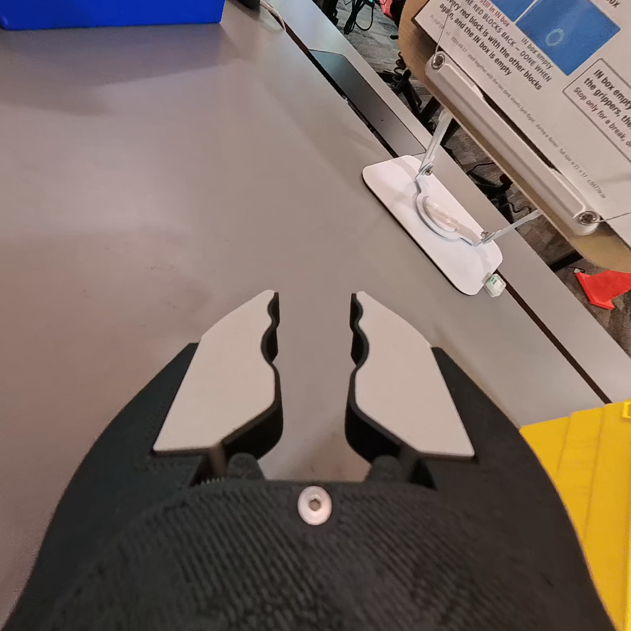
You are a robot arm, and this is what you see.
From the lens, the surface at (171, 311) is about 201 mm away.
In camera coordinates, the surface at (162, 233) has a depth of 223 mm.
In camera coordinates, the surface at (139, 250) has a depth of 210 mm.
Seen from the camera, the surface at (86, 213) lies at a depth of 204 mm.
